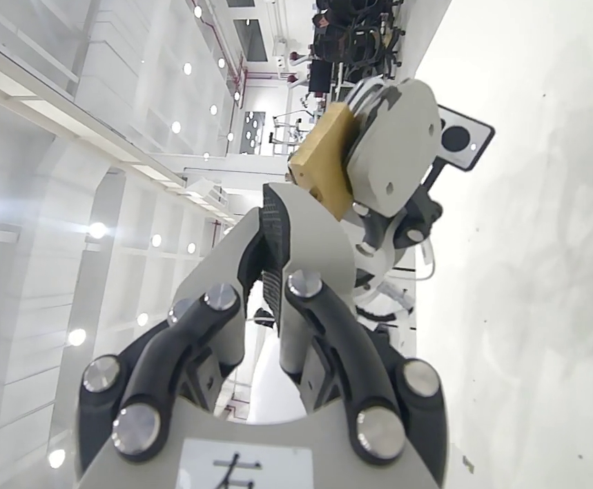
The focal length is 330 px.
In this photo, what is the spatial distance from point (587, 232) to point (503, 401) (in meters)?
0.186

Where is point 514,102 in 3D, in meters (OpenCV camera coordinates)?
(0.205, -0.133, 0.322)

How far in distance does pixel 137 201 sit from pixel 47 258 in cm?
154.7

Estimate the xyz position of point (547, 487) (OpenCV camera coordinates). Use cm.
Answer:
(18.7, 18.1, 27.2)

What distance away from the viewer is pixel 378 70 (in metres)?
4.084

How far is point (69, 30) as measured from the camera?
9.787 feet

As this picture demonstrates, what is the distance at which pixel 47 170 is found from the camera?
300.3 cm

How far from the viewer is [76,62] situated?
3.114 metres

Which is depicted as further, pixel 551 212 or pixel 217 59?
pixel 217 59

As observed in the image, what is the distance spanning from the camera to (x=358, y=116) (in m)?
0.131

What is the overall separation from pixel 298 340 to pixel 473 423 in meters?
0.403

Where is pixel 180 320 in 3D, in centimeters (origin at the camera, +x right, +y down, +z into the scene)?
(-2.8, 1.9, 8.0)

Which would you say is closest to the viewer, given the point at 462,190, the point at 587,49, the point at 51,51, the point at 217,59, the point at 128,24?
the point at 587,49

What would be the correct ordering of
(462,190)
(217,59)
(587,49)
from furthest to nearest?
(217,59) > (462,190) > (587,49)

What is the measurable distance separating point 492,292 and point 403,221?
241mm

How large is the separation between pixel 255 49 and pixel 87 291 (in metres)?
5.046

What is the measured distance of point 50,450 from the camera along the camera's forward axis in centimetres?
350.0

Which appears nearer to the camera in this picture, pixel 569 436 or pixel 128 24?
pixel 569 436

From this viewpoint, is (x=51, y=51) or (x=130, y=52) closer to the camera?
(x=51, y=51)

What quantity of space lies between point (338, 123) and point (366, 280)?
148 mm

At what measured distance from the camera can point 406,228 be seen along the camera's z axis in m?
0.182

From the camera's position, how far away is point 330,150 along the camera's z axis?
0.128m

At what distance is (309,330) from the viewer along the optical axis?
0.285 ft
